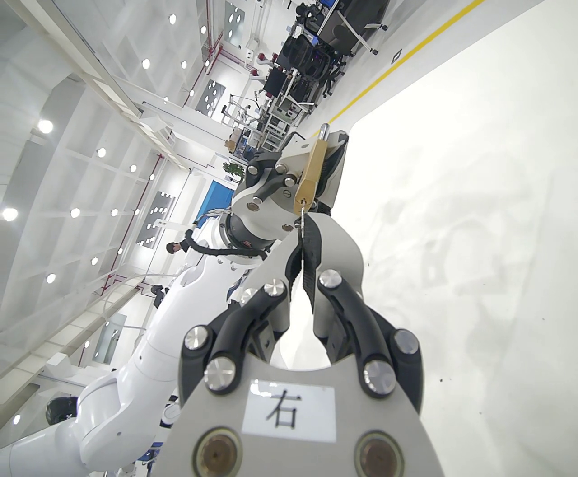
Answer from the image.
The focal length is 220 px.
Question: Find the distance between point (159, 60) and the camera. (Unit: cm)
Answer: 446.0 cm.

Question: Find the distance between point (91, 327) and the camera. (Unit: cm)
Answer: 499.8 cm.

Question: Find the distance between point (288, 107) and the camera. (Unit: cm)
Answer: 503.6 cm.

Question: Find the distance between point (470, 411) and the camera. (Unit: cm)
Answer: 16.2 cm.

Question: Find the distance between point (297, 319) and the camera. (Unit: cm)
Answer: 48.9 cm.

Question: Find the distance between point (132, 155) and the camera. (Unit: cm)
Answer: 524.9 cm.

